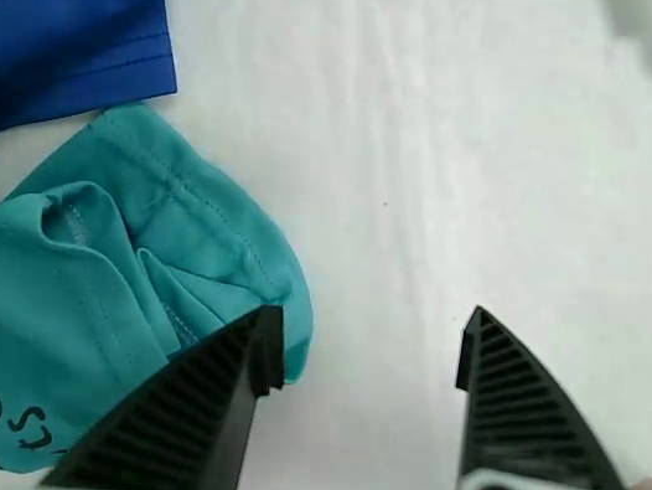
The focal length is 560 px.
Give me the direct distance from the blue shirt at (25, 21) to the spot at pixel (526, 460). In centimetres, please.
Around 15.4 cm
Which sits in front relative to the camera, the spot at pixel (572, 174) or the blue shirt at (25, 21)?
The blue shirt at (25, 21)
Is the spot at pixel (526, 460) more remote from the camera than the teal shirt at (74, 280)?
No
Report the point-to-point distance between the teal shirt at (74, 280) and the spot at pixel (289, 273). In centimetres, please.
Around 6.9 cm
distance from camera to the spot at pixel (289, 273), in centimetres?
Around 19.0 cm
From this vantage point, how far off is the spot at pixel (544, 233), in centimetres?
Around 18.1 cm
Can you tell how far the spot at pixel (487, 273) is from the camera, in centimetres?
Around 18.7 cm
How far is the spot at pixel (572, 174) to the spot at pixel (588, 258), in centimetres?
Around 2.8 cm
